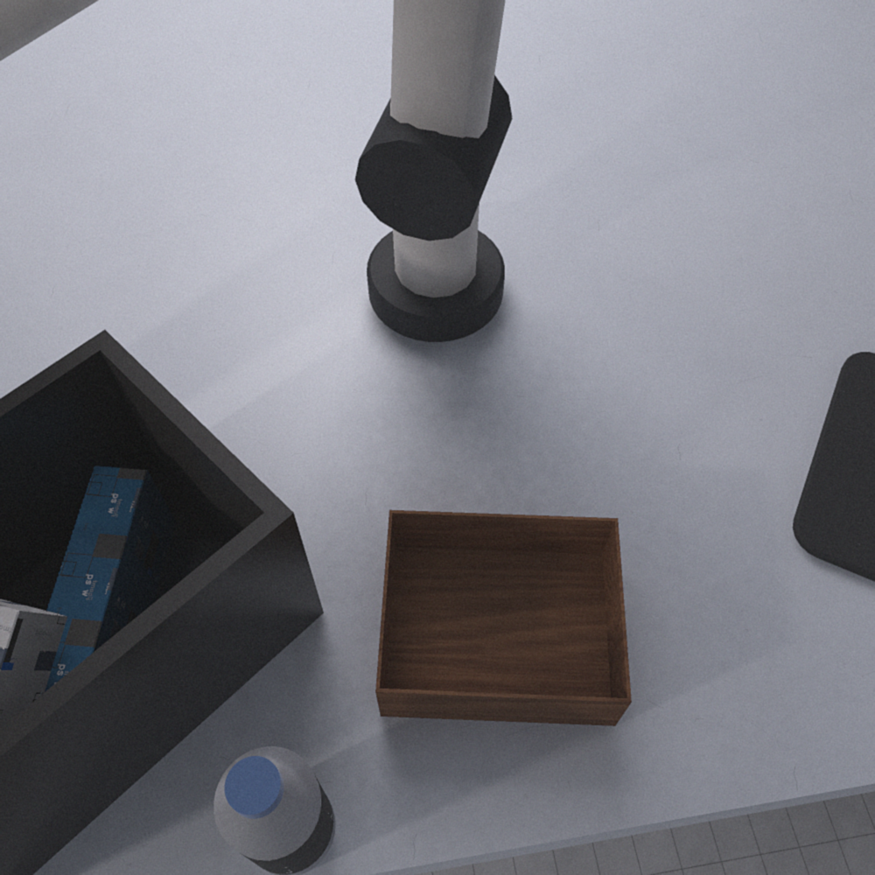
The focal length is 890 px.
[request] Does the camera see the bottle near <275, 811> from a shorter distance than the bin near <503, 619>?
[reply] yes
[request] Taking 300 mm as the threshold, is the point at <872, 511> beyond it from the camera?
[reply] yes
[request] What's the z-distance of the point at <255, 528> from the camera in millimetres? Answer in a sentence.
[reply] Its depth is about 536 mm.
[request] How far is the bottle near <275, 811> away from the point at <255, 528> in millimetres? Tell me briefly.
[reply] Close to 159 mm.
